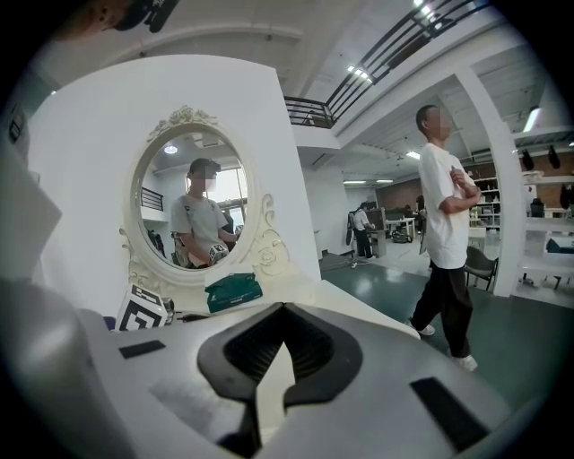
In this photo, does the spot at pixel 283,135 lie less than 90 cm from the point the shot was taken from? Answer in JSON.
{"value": true}

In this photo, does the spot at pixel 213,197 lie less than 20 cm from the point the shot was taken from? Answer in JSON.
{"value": false}

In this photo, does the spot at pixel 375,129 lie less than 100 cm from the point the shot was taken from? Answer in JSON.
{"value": false}

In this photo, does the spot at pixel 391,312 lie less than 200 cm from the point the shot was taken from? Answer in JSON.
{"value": true}

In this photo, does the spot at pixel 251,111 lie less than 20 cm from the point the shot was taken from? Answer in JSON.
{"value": false}

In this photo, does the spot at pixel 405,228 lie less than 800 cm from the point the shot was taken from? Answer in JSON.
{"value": true}

